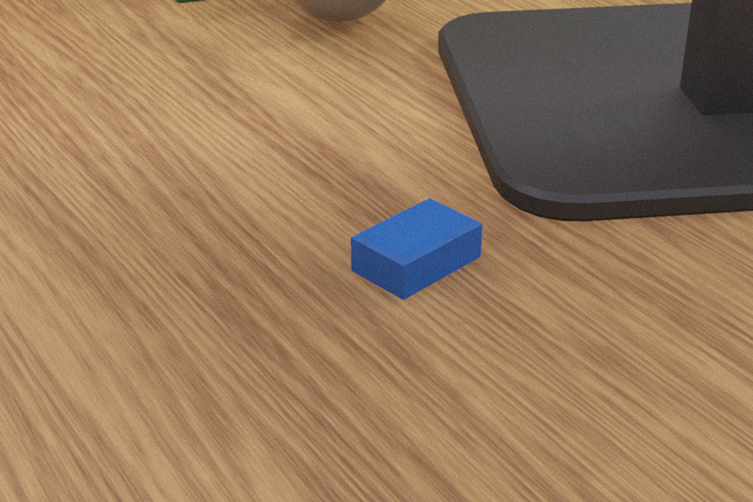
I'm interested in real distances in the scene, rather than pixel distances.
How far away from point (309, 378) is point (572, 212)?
4.52 inches

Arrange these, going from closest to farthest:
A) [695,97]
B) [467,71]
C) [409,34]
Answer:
1. [695,97]
2. [467,71]
3. [409,34]

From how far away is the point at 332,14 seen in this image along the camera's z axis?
0.527 m

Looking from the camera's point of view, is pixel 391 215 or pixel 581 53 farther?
pixel 581 53

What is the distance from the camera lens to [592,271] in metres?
0.367

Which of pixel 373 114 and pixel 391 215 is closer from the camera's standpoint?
pixel 391 215

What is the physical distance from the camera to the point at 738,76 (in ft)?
1.411

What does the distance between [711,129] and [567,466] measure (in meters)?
0.180

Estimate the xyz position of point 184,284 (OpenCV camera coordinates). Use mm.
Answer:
(-58, 10, 361)

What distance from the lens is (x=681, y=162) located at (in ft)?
1.331

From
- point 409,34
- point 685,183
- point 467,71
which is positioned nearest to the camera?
point 685,183

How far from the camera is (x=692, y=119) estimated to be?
1.424ft

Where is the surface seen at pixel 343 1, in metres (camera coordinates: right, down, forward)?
(-0.014, -0.108, 0.519)

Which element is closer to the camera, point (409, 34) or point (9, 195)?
point (9, 195)

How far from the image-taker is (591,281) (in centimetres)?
36.2

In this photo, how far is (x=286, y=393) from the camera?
317 mm

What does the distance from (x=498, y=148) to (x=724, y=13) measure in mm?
91

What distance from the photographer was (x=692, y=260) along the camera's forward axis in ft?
1.221

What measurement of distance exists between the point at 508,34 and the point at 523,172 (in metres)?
0.124

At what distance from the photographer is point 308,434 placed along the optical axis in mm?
303

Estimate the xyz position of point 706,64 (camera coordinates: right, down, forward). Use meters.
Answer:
(0.118, -0.067, 0.430)

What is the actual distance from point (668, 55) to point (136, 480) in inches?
11.63

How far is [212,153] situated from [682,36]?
20.6 cm
